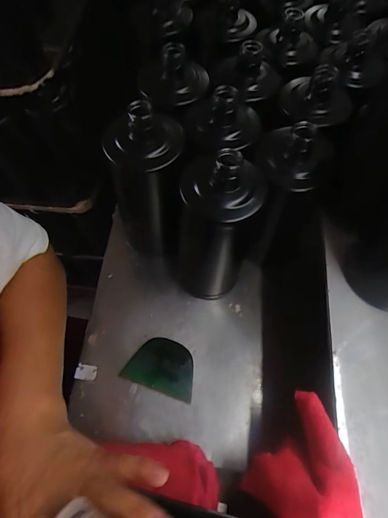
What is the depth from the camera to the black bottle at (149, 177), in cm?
38.1
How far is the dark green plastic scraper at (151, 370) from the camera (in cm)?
39.0
